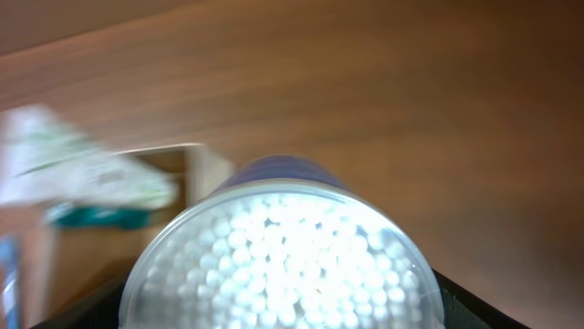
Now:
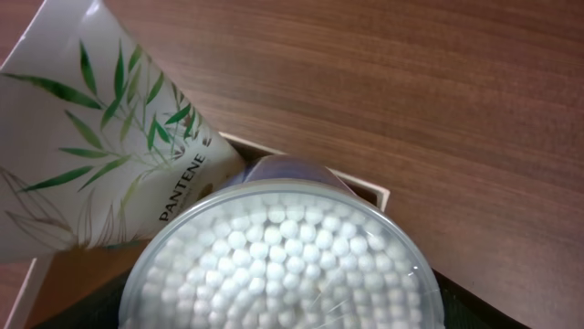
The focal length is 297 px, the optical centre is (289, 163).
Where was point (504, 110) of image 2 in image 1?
[289, 80]
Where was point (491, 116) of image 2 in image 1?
[284, 86]
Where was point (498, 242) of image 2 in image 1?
[312, 153]
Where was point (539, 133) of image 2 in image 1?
[312, 84]
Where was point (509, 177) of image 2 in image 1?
[305, 115]
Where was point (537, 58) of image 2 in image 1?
[297, 45]
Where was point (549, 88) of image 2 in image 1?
[309, 57]
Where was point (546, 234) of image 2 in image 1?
[335, 137]
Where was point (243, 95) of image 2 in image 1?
[142, 137]
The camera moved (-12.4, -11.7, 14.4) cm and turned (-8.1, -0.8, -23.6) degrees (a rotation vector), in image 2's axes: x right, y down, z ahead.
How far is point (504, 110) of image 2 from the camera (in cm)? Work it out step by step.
Match in image 1: (289, 80)
Lens distortion: small
With the camera's turn undone = (289, 80) rotated by (8.1, 0.8, 23.6) degrees = (337, 42)
Shift in x = 337 − 504 = -167 px
Pixels from centre = 337 − 289 = 48 px
Depth = (focal length × move right − pixels from centre × move ahead) / shift = (297 × (-12.4) − 48 × 14.4) / (-167) = (-3682.8 − 691.2) / (-167) = -4374 / (-167) = 26.2 cm
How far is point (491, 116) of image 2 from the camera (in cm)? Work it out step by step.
Match in image 1: (284, 86)
Lens distortion: small
With the camera's turn undone = (284, 86) rotated by (8.1, 0.8, 23.6) degrees = (329, 46)
Shift in x = 329 − 491 = -162 px
Pixels from centre = 329 − 289 = 40 px
Depth = (focal length × move right − pixels from centre × move ahead) / shift = (297 × (-12.4) − 40 × 14.4) / (-162) = (-3682.8 − 576) / (-162) = -4258.8 / (-162) = 26.3 cm
